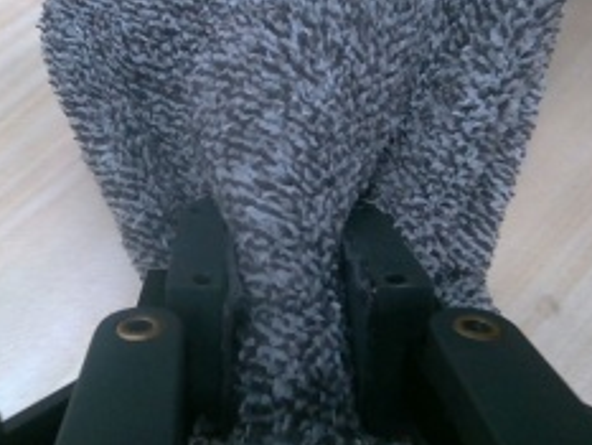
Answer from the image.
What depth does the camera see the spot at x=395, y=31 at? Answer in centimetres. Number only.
9.6
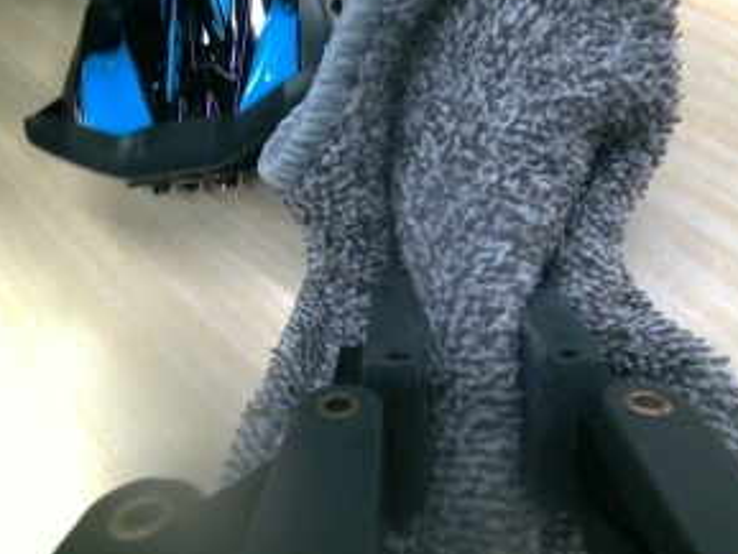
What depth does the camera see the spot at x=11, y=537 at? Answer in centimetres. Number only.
13.2
